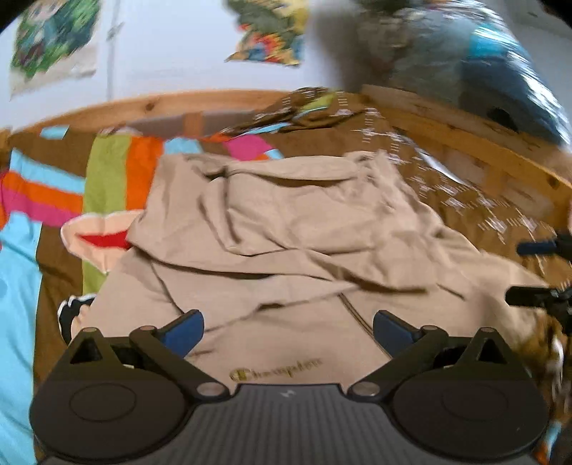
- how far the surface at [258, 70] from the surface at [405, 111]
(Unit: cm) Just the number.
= 44.7
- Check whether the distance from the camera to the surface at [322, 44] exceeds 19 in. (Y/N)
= Y
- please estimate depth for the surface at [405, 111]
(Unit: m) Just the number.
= 0.662
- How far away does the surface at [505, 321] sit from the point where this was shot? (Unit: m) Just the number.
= 0.249
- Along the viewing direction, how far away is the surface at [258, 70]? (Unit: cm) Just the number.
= 63.0
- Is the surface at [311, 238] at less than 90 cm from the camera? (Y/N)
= Y
